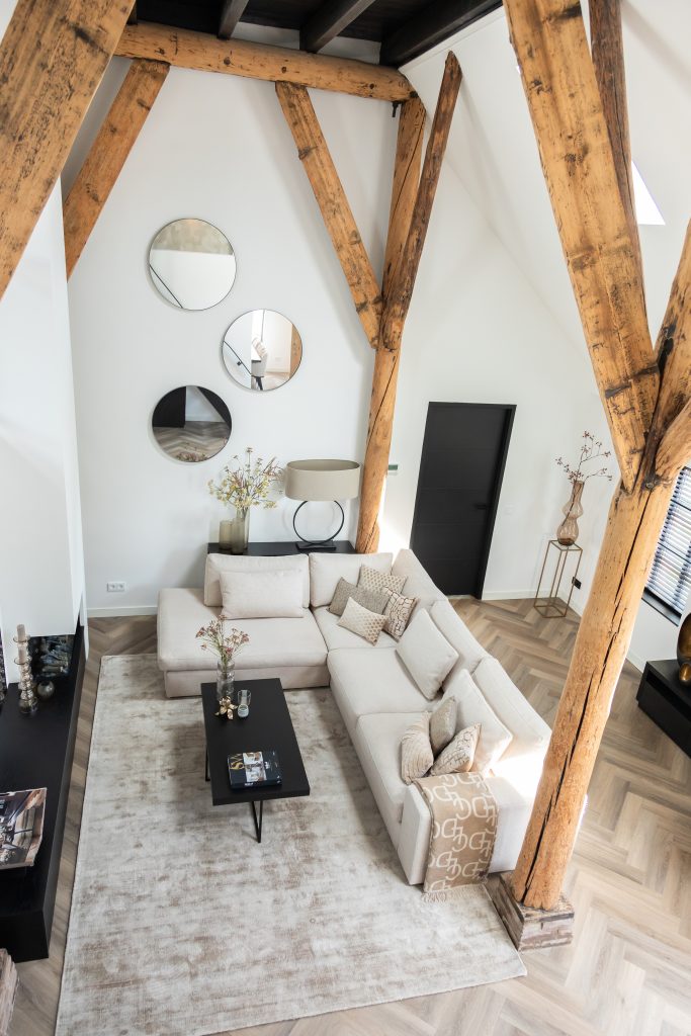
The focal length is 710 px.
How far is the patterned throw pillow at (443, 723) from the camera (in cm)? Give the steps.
Edge pixels: (443, 697), (441, 752)
Physical size ≈ 32.5 cm
Size in the image = √((443 − 441)² + (752 − 697)²) = 55 px
Distance from the camera = focal length × physical size / size in the image = 710 × 32.5 / 55 = 419.5 cm
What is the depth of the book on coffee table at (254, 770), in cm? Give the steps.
Edge pixels: (227, 769), (280, 769)
Physical size ≈ 29.6 cm
Size in the image = 280 − 227 = 53 px
Distance from the camera = focal length × physical size / size in the image = 710 × 29.6 / 53 = 396.5 cm
